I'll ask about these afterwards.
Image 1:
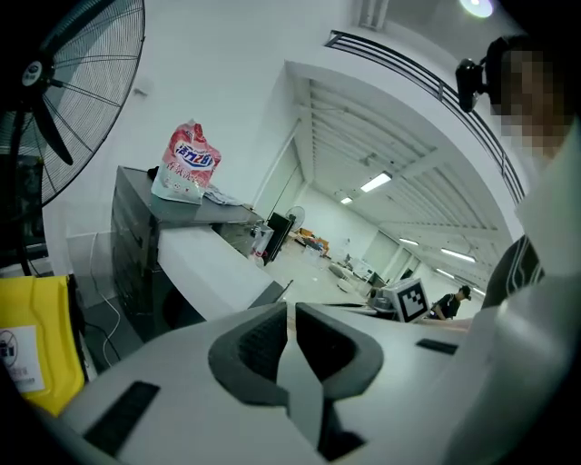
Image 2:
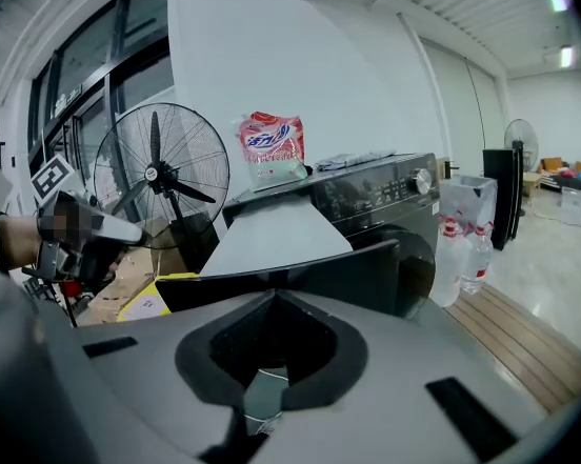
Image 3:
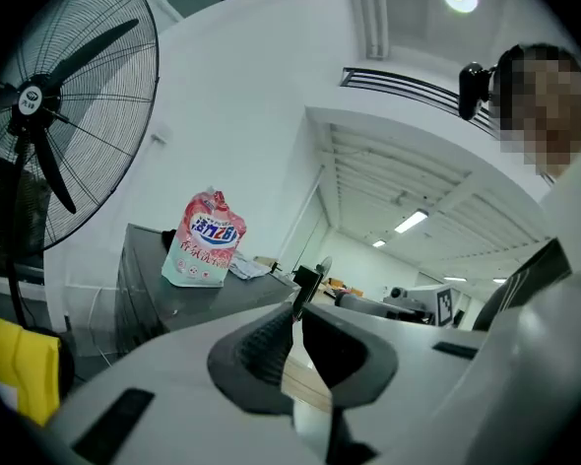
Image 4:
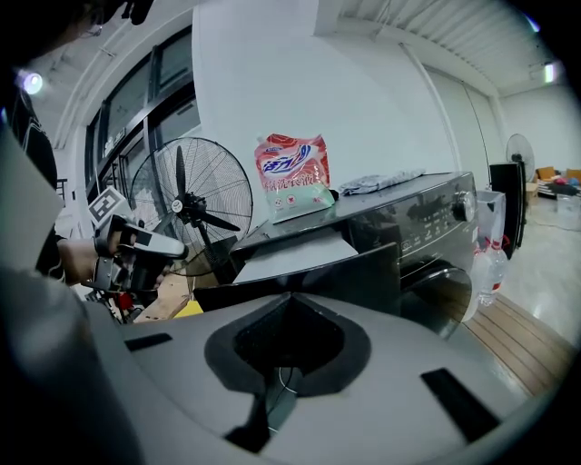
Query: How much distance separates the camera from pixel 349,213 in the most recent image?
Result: 0.7 ft
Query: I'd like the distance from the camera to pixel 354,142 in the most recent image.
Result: 2.8 ft
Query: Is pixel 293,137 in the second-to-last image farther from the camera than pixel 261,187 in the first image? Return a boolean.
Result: false
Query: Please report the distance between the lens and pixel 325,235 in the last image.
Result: 0.7 ft
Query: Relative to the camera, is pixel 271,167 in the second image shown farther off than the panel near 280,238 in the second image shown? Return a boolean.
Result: true
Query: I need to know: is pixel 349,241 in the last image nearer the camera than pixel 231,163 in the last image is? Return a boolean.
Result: true
